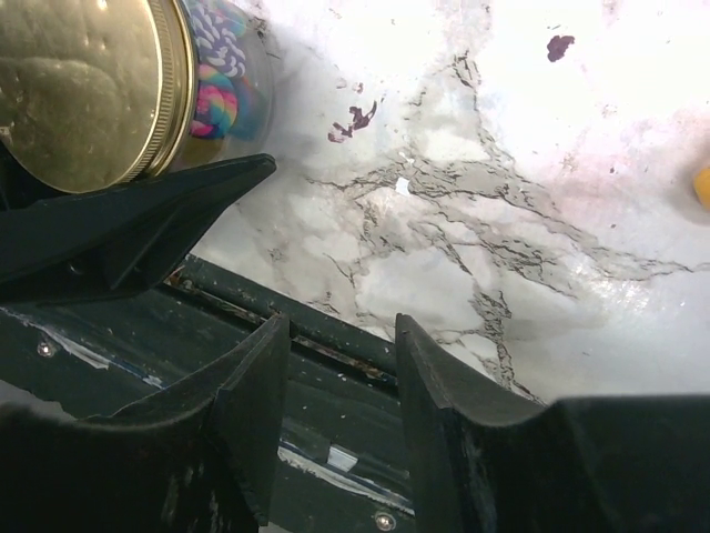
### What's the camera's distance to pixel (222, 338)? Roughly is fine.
24cm

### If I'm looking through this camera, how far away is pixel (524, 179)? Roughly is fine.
17cm

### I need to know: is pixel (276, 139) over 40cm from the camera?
No

